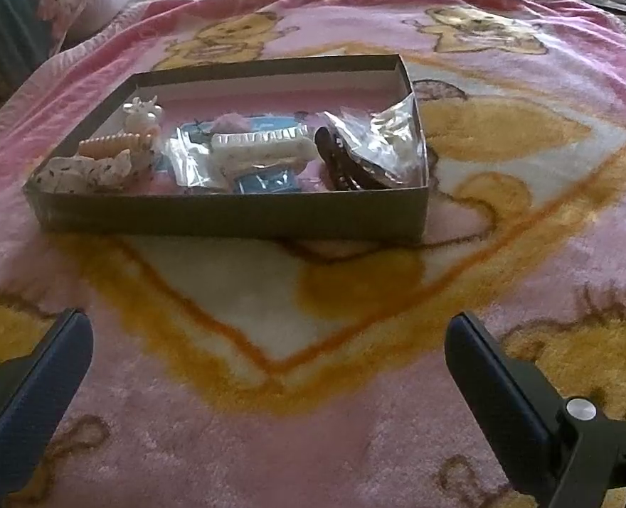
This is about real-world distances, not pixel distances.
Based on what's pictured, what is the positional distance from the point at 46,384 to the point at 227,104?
392 millimetres

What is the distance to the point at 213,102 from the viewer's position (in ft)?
1.418

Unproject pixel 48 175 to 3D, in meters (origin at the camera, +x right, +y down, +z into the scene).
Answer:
(-0.221, -0.061, 0.313)

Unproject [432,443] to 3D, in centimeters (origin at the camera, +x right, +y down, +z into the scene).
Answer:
(5.5, 8.7, 18.0)

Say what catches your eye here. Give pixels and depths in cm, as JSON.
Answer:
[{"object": "pink bear-print blanket", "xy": [557, 240], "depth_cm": 26.0}, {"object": "white clip", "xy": [262, 148], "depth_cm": 29.8}, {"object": "dark clip", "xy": [343, 165], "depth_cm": 29.3}, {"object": "shallow dark cardboard box", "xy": [222, 215], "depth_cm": 27.2}, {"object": "white figurine", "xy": [141, 115], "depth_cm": 38.3}]

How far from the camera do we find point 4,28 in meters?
0.446

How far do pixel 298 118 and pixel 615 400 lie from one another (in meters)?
0.341

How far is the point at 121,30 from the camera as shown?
2.128 feet

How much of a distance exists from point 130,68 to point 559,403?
63.8 centimetres

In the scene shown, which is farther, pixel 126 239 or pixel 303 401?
pixel 126 239

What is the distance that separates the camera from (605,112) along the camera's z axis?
360mm

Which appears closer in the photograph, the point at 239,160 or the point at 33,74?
the point at 239,160

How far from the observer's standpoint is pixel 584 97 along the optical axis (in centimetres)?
38.4

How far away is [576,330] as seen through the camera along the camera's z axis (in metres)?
0.208

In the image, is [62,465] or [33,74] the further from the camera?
[33,74]

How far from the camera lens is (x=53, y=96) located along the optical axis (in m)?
0.517

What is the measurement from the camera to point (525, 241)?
262 mm

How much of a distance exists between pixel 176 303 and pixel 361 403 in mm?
123
